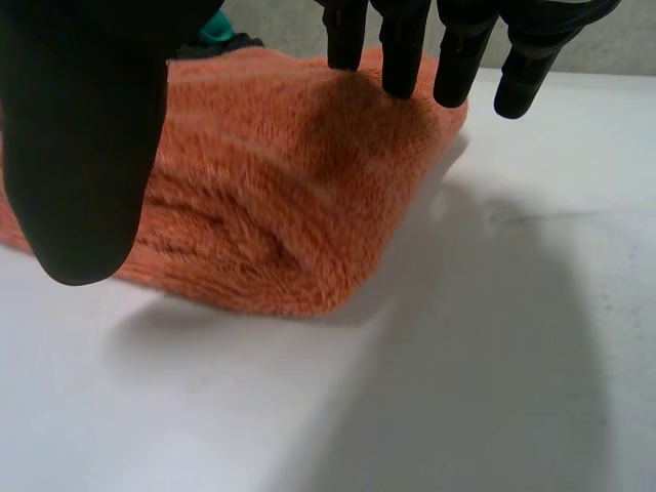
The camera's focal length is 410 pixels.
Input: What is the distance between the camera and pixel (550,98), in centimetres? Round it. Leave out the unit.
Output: 38
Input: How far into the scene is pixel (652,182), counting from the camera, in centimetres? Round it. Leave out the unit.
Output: 21
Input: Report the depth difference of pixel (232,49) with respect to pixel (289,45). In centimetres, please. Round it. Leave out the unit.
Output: -19
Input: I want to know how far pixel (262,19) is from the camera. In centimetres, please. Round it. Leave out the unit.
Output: 77
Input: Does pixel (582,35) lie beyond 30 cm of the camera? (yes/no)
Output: yes
